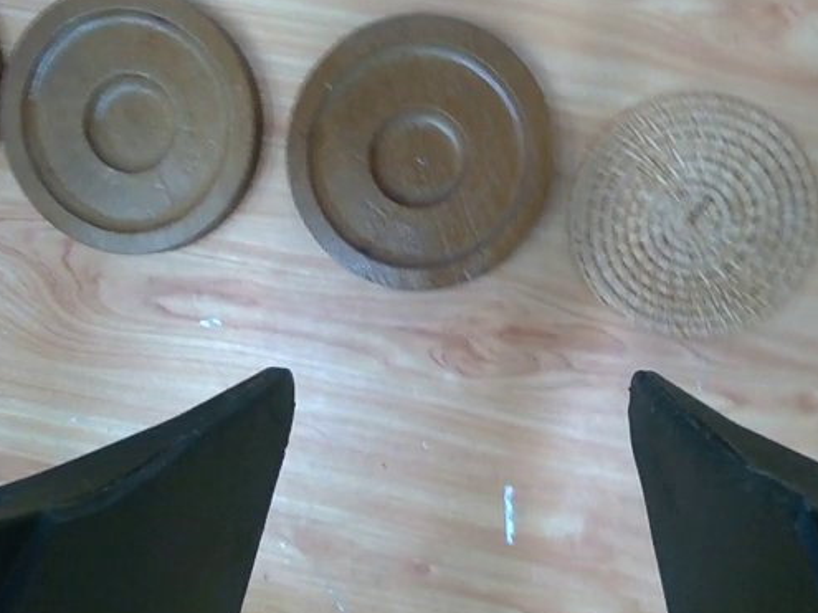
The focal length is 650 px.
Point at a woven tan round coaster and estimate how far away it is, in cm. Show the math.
Location: (694, 212)
Opposite edges: (581, 173), (814, 256)
Size in the image = √((814 - 581)² + (256 - 173)²) = 247 px
Real size ≈ 10.1 cm
Distance from the camera = focal length × real size / size in the image = 650 × 10.1 / 247 = 26.6 cm
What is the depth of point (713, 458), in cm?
9.4
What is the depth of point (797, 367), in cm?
26.7
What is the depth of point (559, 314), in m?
0.271
